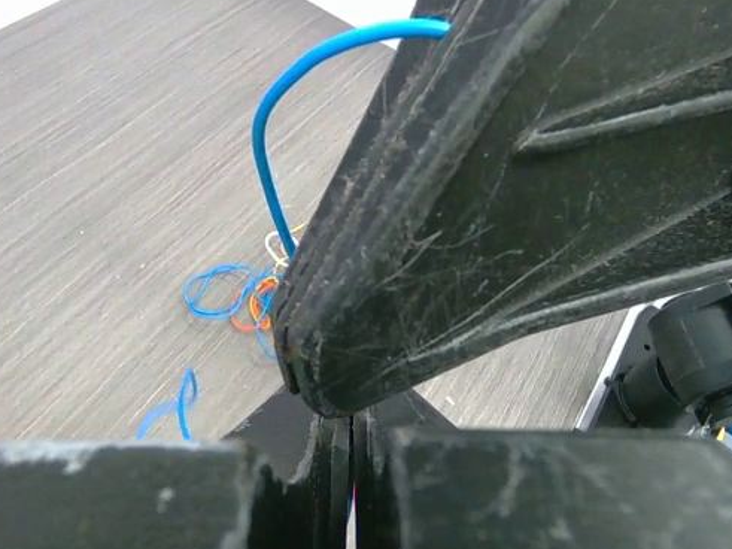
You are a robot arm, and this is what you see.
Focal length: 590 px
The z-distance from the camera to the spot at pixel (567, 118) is 0.066 m.
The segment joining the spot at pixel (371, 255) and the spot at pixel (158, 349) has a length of 0.432 m.
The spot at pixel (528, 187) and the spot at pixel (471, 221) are 0.008 m apart.
